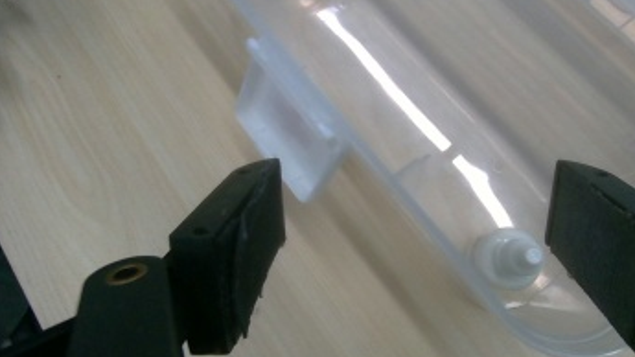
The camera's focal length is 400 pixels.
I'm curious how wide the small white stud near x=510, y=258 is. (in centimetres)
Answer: Around 4 centimetres across.
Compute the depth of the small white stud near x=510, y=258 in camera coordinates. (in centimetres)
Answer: Depth: 25 centimetres.
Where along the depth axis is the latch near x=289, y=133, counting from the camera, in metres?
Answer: Close to 0.21 metres.
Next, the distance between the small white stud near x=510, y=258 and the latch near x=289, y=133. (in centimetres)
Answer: ~15 centimetres
